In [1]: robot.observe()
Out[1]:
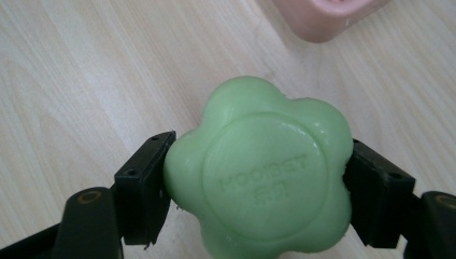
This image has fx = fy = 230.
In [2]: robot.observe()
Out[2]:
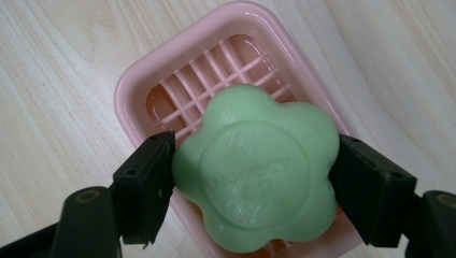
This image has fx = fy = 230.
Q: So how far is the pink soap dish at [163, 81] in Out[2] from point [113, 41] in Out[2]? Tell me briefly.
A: I get 5.5 centimetres.
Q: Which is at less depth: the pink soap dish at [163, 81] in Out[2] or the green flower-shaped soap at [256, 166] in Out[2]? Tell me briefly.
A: That would be the green flower-shaped soap.
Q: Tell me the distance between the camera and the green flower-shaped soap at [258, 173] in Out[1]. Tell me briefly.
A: I'd estimate 6.8 centimetres.
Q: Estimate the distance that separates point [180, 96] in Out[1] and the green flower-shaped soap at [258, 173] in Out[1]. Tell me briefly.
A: Looks like 10.6 centimetres.
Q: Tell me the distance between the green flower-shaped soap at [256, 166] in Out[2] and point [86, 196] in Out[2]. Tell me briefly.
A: About 4.8 centimetres.
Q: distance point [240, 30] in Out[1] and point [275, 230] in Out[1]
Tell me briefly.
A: Roughly 13.6 centimetres in a straight line.
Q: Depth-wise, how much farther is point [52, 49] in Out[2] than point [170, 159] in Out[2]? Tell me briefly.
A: Around 5.3 centimetres, I think.
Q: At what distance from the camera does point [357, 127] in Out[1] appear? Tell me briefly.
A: The depth is 16.0 centimetres.
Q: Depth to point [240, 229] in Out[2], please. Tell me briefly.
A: Looks like 7.1 centimetres.
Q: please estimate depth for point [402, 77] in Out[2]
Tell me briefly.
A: It's 12.9 centimetres away.
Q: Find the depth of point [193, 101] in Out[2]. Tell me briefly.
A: Around 11.9 centimetres.
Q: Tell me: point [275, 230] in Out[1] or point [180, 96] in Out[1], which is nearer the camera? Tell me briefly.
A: Looks like point [275, 230] in Out[1].
